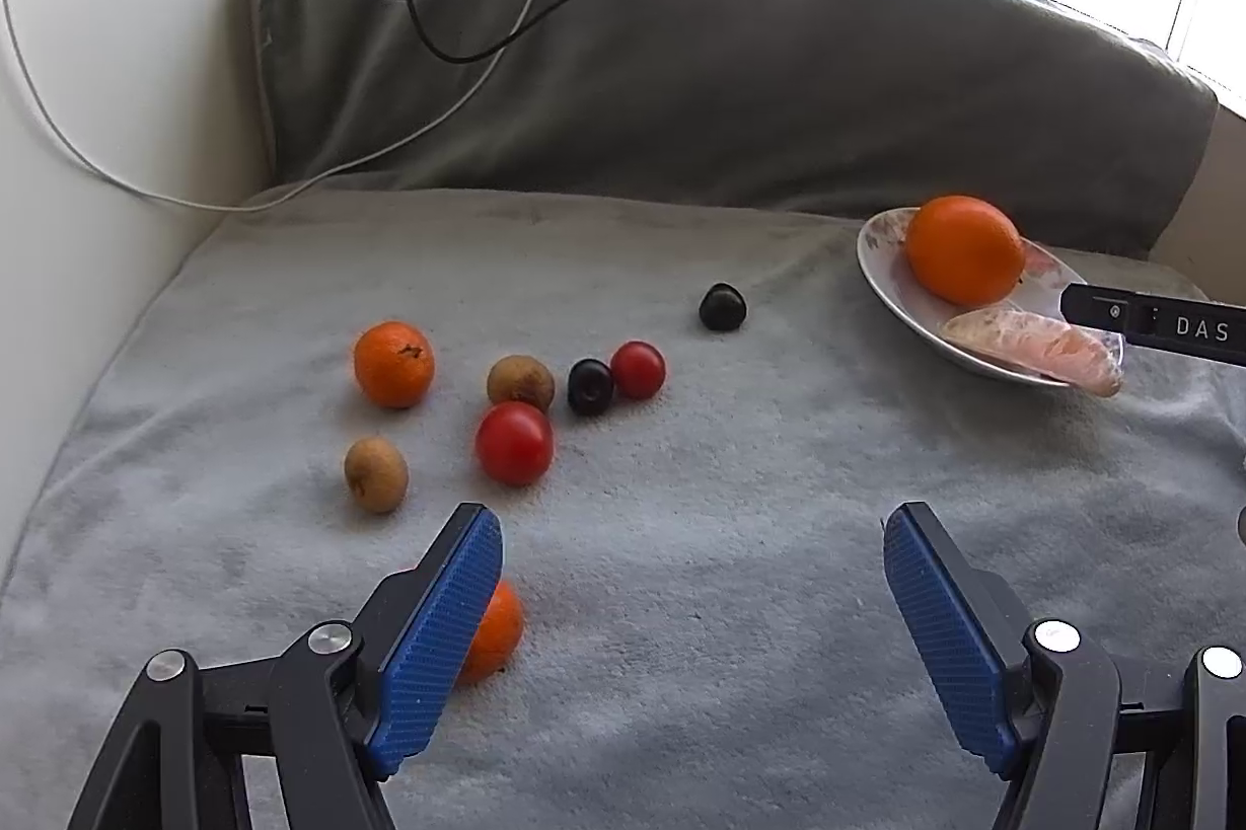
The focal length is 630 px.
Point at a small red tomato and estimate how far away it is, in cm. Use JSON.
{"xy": [511, 439], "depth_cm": 22.3}
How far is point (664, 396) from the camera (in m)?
0.280
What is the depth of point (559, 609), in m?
0.192
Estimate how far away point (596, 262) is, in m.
0.349
